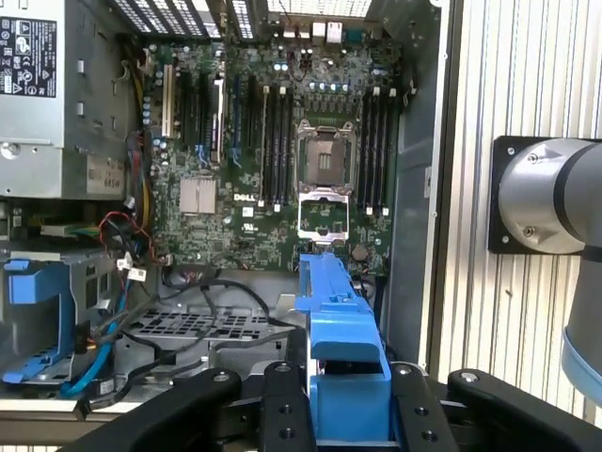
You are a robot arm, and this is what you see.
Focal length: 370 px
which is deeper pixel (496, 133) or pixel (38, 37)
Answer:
pixel (496, 133)
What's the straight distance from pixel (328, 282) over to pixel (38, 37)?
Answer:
33.9 centimetres
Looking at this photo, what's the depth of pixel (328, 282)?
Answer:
17.3 centimetres
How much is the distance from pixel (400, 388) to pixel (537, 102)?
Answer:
55.0 centimetres
